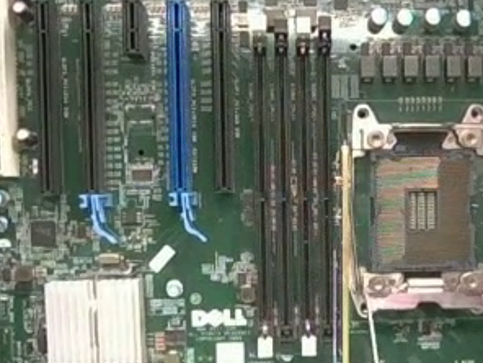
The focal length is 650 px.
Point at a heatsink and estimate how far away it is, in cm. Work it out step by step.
Location: (93, 314)
Endpoints: (47, 326), (145, 322)
Apparent size = sqrt((145 - 47)^2 + (326 - 322)^2) = 98 px
Physical size: about 4.6 cm
Depth = focal length * physical size / apparent size = 650 * 4.6 / 98 = 30.5 cm
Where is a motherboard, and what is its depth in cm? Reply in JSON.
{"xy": [268, 192], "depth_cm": 30.9}
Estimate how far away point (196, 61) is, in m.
0.307
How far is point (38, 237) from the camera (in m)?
0.306
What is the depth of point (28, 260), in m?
0.307
